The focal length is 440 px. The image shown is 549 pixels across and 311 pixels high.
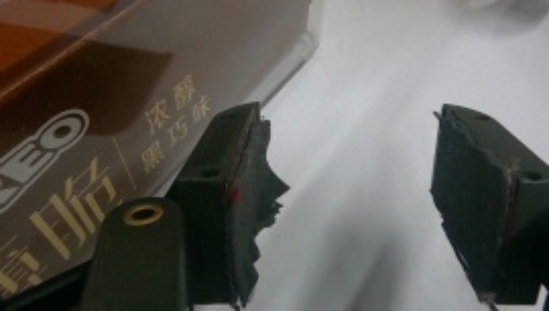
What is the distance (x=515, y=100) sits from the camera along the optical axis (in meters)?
0.15

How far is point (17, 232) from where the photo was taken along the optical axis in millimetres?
82

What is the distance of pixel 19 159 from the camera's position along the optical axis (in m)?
0.07

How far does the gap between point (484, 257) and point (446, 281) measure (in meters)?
0.04

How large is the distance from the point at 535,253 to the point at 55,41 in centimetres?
8.4

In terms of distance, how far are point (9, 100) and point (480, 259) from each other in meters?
0.08

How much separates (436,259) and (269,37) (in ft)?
0.26

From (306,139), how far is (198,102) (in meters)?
0.04

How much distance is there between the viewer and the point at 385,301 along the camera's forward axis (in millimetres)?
112

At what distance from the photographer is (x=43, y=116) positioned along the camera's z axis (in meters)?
0.07

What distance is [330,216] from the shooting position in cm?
12.5

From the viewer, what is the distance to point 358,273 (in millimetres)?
116

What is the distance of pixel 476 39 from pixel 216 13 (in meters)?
0.12

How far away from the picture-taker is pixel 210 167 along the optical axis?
0.07m

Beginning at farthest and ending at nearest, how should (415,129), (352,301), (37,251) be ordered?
(415,129) > (352,301) > (37,251)

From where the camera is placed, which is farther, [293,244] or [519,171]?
[293,244]

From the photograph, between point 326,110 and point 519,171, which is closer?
point 519,171

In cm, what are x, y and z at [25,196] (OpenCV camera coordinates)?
(-4.3, 0.7, 8.0)

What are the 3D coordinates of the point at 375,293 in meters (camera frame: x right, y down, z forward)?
(0.026, 0.035, 0.113)

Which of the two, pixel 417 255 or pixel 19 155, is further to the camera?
pixel 417 255

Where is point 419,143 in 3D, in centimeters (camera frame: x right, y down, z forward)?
(4.7, -0.4, 13.9)

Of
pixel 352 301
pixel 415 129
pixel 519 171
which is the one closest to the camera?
pixel 519 171

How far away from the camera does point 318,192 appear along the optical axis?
12.9cm
